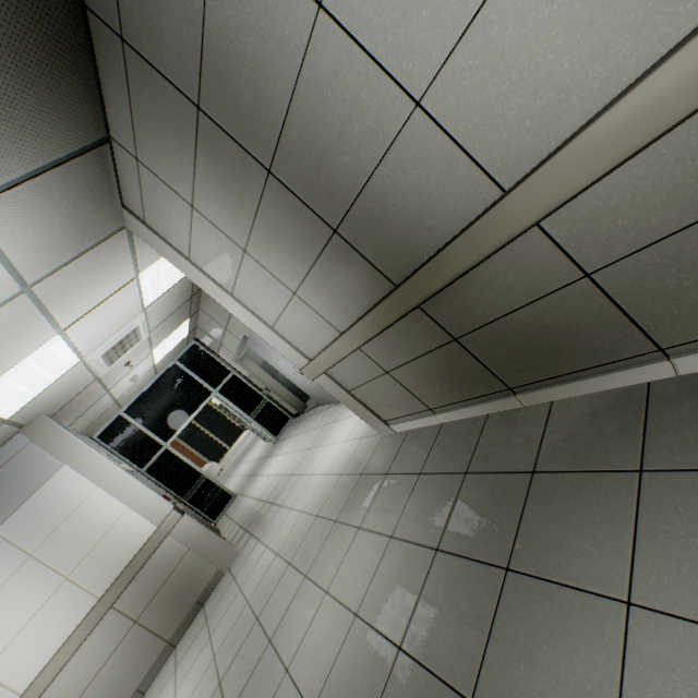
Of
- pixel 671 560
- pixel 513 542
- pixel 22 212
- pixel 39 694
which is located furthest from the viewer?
pixel 39 694

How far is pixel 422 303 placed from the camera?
2.01m

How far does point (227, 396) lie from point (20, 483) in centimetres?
468

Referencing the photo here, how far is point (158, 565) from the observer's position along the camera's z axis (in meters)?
4.68

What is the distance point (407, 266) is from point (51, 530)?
17.8 ft

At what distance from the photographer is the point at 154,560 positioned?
184 inches

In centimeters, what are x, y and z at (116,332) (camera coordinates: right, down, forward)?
(-319, -23, 478)

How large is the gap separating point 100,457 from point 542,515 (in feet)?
17.5

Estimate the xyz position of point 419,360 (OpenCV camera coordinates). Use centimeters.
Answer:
(51, 8, 251)

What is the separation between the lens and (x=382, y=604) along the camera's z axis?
6.76 ft

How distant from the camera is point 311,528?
142 inches

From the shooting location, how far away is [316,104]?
1.54m

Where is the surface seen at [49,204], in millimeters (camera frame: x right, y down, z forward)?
(-2094, -1011, 2441)

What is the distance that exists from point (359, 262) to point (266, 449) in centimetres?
842

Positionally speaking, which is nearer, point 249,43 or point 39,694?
point 249,43

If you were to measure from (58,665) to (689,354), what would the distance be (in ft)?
21.2

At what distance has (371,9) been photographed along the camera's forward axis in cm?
120

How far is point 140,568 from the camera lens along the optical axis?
14.9 feet

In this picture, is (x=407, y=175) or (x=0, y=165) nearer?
(x=407, y=175)

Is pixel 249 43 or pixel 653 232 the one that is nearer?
pixel 653 232

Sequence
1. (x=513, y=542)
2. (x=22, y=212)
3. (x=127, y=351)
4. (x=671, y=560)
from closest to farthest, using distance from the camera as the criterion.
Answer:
(x=671, y=560) < (x=513, y=542) < (x=22, y=212) < (x=127, y=351)

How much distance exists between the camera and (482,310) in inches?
74.4

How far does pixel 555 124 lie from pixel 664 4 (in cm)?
33
